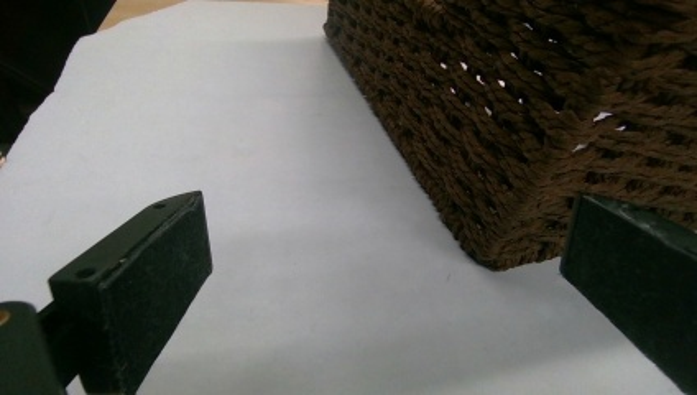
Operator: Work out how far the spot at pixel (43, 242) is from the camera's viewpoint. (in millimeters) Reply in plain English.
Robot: Estimated at 158 mm.
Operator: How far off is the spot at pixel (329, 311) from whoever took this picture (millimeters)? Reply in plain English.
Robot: The spot at pixel (329, 311) sits about 148 mm away.
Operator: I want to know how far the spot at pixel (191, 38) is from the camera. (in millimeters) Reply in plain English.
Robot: That's 333 mm.
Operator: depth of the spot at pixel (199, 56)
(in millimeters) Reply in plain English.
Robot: 306 mm from the camera.
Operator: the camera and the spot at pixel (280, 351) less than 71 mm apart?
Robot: No.
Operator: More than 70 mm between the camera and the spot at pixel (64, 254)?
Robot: Yes.
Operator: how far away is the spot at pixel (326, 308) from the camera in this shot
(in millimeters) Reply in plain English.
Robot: Roughly 150 mm from the viewpoint.
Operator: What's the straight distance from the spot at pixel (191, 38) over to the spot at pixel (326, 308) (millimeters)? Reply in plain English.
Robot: They're about 301 mm apart.
